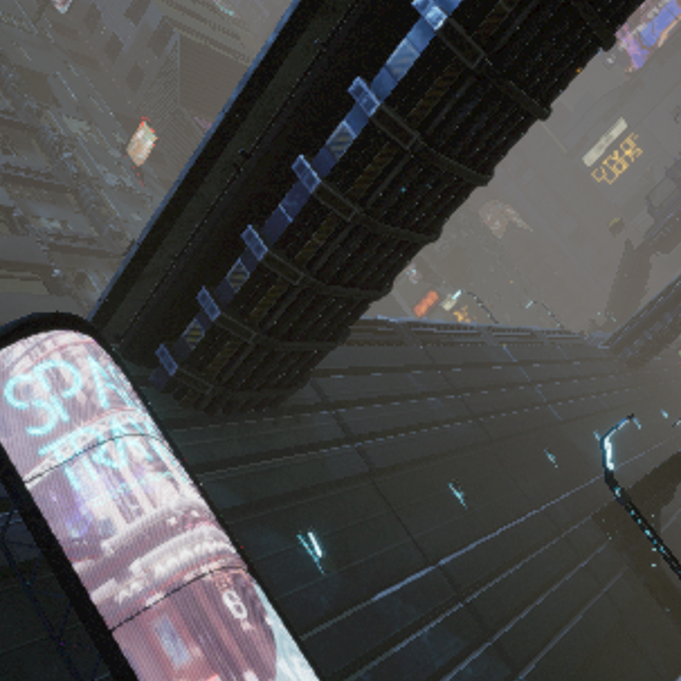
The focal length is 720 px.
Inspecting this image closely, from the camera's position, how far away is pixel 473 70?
1001 cm

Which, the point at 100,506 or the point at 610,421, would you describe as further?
the point at 610,421

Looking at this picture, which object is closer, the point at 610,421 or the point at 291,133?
the point at 291,133

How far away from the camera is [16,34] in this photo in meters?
48.4

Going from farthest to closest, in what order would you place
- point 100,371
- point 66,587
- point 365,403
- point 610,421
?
1. point 610,421
2. point 365,403
3. point 100,371
4. point 66,587

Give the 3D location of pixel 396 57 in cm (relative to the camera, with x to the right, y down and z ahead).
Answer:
(83, -361, 1012)

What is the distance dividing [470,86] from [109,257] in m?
27.6

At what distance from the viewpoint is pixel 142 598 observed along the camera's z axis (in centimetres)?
1004

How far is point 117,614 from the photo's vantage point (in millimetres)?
9661

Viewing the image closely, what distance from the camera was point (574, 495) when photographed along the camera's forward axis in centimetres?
2111

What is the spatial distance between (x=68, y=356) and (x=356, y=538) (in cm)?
588

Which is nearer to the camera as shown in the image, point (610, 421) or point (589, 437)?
point (589, 437)

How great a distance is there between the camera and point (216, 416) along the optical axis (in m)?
13.6

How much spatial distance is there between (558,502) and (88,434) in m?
13.7

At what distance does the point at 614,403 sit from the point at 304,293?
2329 cm

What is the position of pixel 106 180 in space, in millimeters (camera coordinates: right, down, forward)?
(-11839, -7922, 42311)

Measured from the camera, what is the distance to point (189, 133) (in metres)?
52.0

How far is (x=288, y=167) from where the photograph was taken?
11.3 metres

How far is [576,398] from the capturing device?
28.3m

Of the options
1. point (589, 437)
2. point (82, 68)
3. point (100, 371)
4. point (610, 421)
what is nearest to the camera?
point (100, 371)

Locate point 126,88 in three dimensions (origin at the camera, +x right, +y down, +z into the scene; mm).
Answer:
(-13868, -16483, 55515)

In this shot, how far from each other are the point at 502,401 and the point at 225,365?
40.3 ft

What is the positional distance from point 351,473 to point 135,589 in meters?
5.64
